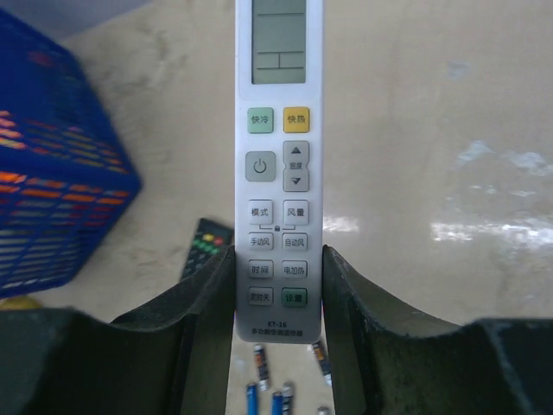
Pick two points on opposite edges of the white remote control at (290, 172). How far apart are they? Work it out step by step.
True size ≈ 3.4 cm
Endpoints: (235, 172), (323, 172)
Size in the image = 323 − 235 = 88 px
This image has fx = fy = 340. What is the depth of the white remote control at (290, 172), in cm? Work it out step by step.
Distance = focal length × true size ÷ size in the image = 340 × 3.4 ÷ 88 = 13.1 cm
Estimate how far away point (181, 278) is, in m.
0.38
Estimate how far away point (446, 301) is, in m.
0.26
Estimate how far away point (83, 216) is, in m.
0.42
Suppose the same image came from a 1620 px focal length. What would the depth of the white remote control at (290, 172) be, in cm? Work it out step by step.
Distance = focal length × true size ÷ size in the image = 1620 × 3.4 ÷ 88 = 62.6 cm
